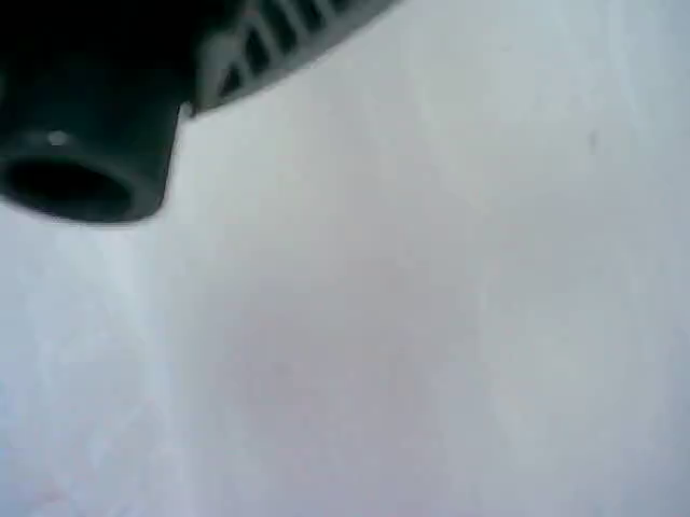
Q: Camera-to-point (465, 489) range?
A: 247 mm
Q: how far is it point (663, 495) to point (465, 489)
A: 90 mm
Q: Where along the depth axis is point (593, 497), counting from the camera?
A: 233 mm
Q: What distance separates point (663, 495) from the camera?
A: 225 mm
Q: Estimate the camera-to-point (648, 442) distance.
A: 225 mm
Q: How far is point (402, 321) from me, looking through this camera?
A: 246 mm
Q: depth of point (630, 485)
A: 228 mm
